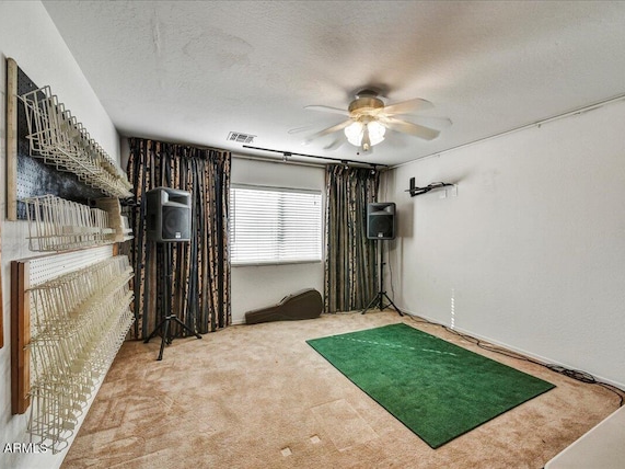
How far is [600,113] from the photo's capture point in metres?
2.42

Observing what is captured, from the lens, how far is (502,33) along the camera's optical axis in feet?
5.08

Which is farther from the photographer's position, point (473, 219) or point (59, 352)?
point (473, 219)

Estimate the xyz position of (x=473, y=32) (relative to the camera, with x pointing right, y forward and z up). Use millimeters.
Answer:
(867, 1542, 1085)

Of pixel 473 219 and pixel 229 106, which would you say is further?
pixel 473 219

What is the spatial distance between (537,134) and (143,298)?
4.57 m

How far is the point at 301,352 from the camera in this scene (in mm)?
3083

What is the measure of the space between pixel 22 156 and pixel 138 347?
2.58m

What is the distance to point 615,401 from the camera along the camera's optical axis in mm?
2110

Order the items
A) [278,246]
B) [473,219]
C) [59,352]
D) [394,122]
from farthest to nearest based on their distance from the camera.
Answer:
[278,246]
[473,219]
[394,122]
[59,352]

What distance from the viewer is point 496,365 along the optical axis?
8.95 feet

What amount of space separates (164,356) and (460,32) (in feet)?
11.6

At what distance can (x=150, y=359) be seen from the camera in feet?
9.41

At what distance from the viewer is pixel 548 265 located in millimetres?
2770

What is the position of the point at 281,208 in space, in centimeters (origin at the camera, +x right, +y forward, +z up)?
(-45, 436, 38)

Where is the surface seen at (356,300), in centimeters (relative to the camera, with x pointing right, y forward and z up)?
(73, 479, -110)

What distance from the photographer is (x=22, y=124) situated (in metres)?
1.20

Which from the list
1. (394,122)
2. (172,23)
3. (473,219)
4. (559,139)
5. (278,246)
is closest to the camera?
(172,23)

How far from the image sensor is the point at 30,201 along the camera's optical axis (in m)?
1.17

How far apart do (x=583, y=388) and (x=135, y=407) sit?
3.48 meters

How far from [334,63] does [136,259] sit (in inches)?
117

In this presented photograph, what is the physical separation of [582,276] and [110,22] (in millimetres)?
3895

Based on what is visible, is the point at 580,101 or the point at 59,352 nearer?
the point at 59,352
